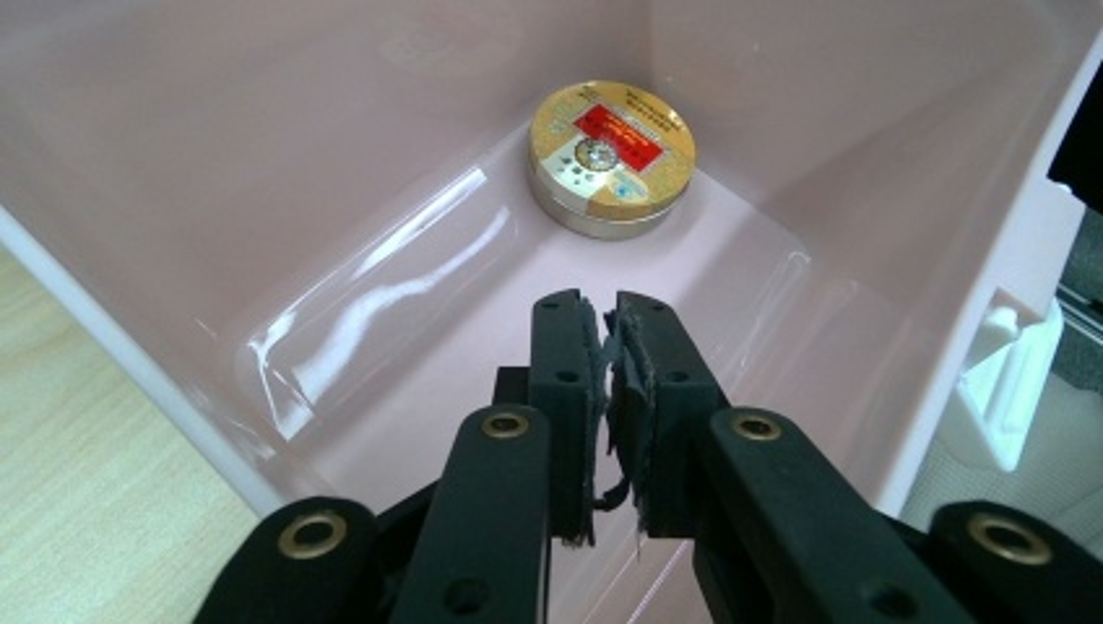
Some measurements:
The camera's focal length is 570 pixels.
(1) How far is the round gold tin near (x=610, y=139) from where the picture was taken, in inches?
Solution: 9.2 in
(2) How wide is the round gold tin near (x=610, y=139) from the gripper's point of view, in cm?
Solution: 6.8 cm
